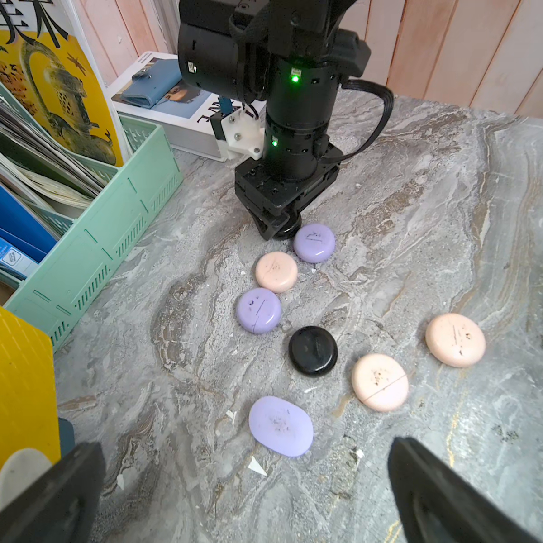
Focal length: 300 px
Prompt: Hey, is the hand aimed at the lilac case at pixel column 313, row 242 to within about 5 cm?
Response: No.

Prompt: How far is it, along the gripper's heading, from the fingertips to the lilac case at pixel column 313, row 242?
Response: Still 27.6 cm.

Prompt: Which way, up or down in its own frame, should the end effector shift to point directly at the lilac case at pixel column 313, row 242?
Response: It's down in the gripper's frame.

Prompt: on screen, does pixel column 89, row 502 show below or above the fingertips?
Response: In the camera image, pixel column 89, row 502 is below the fingertips.

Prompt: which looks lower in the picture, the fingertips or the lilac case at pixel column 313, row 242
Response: In the picture, the fingertips appear lower than the lilac case at pixel column 313, row 242.

